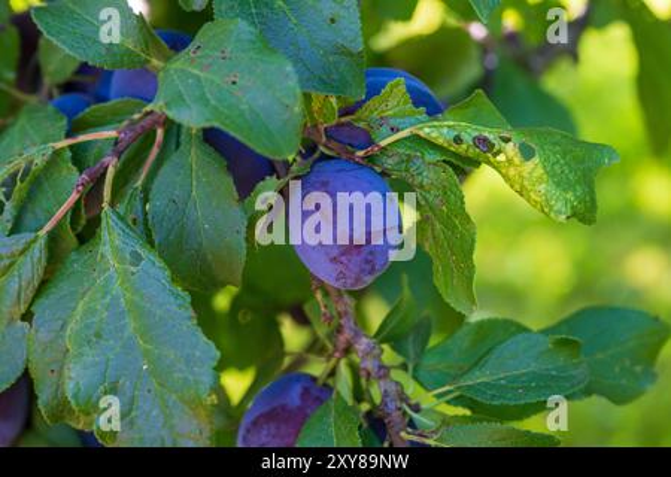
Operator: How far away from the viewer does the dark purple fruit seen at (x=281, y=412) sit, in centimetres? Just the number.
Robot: 59.3
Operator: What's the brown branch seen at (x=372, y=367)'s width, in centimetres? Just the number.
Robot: 0.8
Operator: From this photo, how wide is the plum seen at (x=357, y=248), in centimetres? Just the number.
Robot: 4.0
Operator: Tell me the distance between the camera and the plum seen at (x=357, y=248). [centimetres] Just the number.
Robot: 51.8
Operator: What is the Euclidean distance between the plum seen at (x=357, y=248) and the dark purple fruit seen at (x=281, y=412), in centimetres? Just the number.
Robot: 9.9
